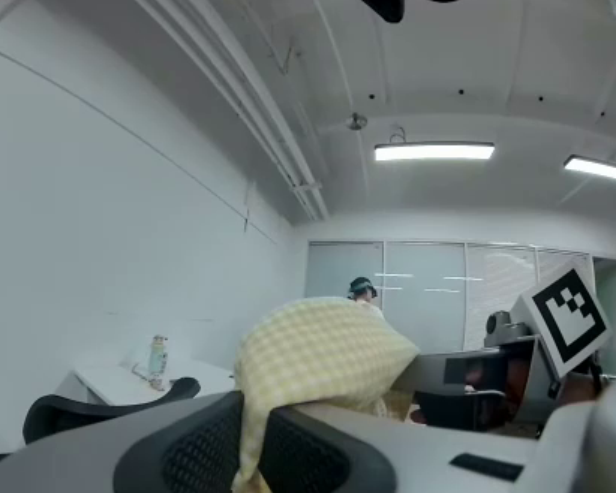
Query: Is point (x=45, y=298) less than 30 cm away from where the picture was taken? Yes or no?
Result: no
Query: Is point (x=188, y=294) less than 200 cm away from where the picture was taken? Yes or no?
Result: yes
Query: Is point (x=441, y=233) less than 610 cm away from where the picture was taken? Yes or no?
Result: yes
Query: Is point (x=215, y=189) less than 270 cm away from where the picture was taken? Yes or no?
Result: yes
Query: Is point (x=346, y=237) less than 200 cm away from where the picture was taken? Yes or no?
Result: no
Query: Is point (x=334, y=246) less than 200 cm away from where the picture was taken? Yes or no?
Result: no
